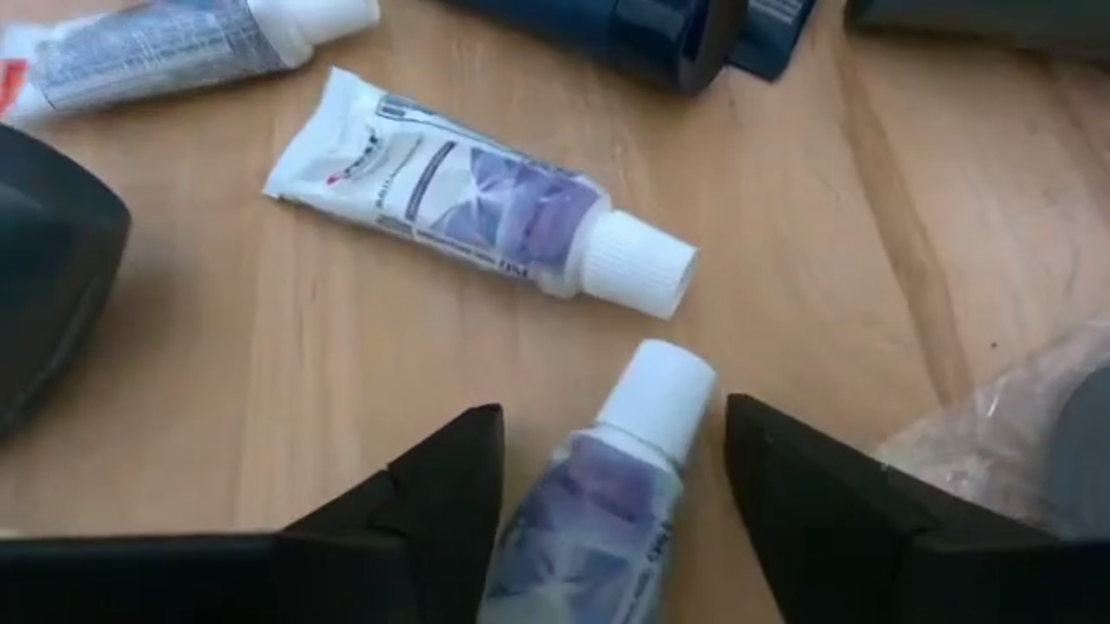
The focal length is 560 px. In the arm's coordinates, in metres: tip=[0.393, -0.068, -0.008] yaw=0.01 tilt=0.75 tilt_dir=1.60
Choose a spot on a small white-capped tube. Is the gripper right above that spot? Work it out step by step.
Small white-capped tube: at (597, 503)
Spot straight below the gripper: (611, 416)
Gap right in the image ≈ -0.004 m
Gap up in the image ≈ -0.017 m
Image right, in the arm's axes = (cos(yaw), sin(yaw)) = (cos(0.01), sin(0.01)) = (1.000, 0.010)
Image up, in the arm's axes = (-sin(yaw), cos(yaw)) = (-0.010, 1.000)
Move = gap right × image right + gap up × image up = -0.004 × (1.000, 0.010) + (-0.017) × (-0.010, 1.000) = (-0.004, -0.017) m
Goal = tip + move = (0.393, -0.068) + (-0.004, -0.017) = (0.389, -0.085) m
Length of the move = √((-0.004)² + (-0.017)²) = 0.017 m
Lined up (within 0.02 m)? 0.017 < 0.02, so yes
